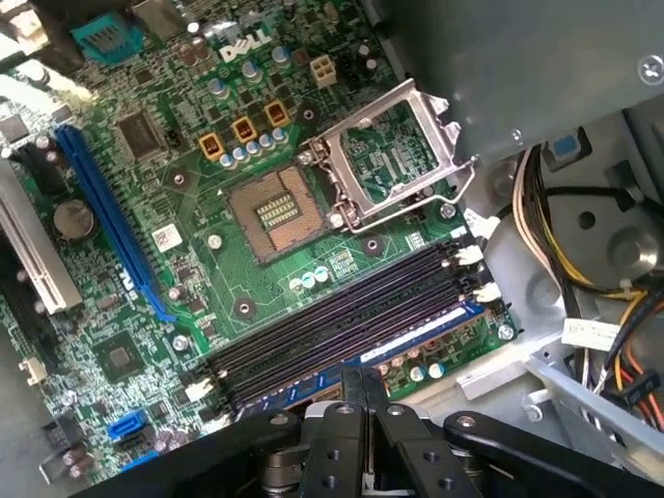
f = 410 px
closer: the surface at (387, 242) or the ram located at (425, 333)	ram located at (425, 333)
farther item, the surface at (552, 454) vs the surface at (110, 168)	surface at (110, 168)
depth to the surface at (14, 331) (cm)	21.7
the open processor socket located at (275, 213) z-depth (cm)	21.4
real distance the ram located at (425, 333) to the open processor socket located at (275, 213) (cm)	9.6
